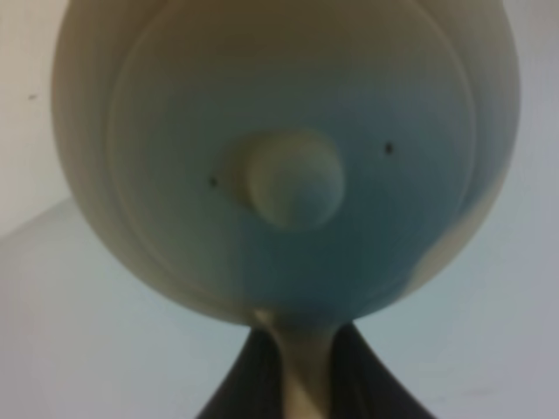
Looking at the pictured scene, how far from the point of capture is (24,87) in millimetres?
284

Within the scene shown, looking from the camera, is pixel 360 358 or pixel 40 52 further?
pixel 40 52

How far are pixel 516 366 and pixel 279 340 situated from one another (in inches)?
13.52

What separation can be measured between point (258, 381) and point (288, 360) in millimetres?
16

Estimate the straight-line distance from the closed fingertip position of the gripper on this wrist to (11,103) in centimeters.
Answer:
24.9

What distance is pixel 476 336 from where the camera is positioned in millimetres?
391

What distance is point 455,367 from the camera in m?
0.41

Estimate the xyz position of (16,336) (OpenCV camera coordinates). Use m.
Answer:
(-0.235, 0.112, 0.475)

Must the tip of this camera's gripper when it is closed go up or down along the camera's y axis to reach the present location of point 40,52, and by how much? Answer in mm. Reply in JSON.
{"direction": "up", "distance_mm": 106}

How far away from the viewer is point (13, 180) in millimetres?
412

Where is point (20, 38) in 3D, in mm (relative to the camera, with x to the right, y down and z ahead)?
(-117, -77, 242)

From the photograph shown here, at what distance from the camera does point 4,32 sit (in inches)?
9.18

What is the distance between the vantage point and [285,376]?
0.344 ft

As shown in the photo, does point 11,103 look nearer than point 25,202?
Yes

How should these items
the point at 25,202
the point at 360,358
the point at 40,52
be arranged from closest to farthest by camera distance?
1. the point at 360,358
2. the point at 40,52
3. the point at 25,202

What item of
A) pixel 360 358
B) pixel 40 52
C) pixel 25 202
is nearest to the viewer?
pixel 360 358

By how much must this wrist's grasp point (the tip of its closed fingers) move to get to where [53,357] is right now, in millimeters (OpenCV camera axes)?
(-200, 98, 347)

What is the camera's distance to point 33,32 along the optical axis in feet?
0.79

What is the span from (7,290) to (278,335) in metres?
0.45

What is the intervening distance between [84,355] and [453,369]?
1.006 feet

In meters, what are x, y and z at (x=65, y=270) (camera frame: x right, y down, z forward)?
(-0.194, 0.054, 0.481)

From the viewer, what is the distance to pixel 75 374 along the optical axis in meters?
0.46

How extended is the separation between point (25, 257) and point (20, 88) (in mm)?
247

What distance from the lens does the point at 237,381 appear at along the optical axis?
9.1cm

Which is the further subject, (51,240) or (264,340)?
(51,240)
